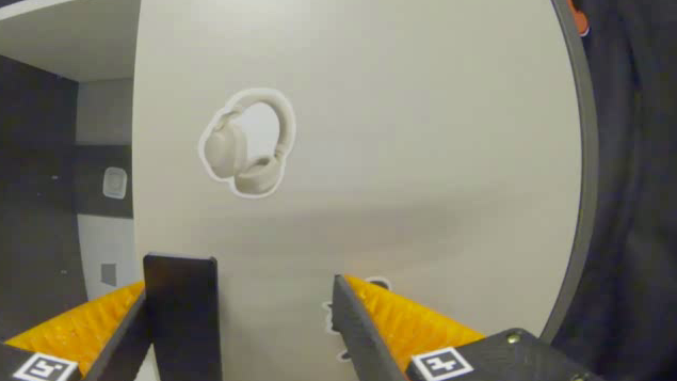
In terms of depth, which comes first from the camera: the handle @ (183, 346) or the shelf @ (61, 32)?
The handle.
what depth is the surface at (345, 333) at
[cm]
13.7 cm.
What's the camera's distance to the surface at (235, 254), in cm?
14.5 cm.
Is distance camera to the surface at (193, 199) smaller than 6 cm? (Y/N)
N.
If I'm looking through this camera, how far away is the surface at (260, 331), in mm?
151 mm.
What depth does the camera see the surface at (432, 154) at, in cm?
15.5 cm.
